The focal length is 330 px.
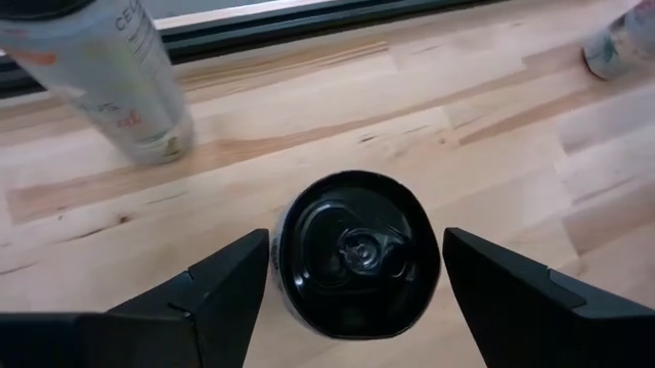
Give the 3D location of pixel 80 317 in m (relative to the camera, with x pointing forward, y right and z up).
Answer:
(0.035, -0.027, -0.014)

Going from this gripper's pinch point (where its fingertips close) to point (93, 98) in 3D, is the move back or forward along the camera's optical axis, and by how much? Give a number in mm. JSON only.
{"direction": "forward", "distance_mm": 39}

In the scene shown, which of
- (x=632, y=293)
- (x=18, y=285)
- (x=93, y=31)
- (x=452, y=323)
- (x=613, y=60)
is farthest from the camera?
(x=613, y=60)

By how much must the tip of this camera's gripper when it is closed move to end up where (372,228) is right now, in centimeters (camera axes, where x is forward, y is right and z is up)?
(-0.4, 0.3, 0.6)

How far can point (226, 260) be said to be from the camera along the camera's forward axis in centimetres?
8.1

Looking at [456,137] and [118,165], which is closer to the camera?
[118,165]

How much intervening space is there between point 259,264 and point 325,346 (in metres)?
0.177

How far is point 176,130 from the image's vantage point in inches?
8.50

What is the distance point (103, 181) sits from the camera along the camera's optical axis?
0.237m

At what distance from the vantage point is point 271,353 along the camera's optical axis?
233 millimetres

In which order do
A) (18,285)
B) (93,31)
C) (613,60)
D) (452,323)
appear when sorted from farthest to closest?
1. (613,60)
2. (452,323)
3. (18,285)
4. (93,31)

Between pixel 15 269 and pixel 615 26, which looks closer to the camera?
pixel 15 269

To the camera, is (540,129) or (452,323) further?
(540,129)

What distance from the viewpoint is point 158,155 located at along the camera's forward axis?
0.755ft

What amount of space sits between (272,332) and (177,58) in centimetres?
22.7

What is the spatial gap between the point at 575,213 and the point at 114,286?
39.8cm

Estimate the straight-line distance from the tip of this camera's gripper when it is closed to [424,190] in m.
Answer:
0.195

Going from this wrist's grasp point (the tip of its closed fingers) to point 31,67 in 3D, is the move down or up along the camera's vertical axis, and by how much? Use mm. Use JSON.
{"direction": "up", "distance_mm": 64}

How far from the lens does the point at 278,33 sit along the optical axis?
0.940 ft

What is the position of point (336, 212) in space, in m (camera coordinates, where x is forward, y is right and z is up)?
(0.105, 0.002, -0.008)

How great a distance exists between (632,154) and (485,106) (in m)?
0.179

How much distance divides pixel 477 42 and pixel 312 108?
197mm

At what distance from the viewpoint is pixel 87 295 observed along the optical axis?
218 mm

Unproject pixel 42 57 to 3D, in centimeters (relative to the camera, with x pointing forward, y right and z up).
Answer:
(11.7, -10.3, 4.6)

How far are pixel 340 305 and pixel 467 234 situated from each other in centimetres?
4.4

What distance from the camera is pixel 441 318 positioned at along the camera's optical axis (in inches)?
10.44

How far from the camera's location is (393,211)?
109 millimetres
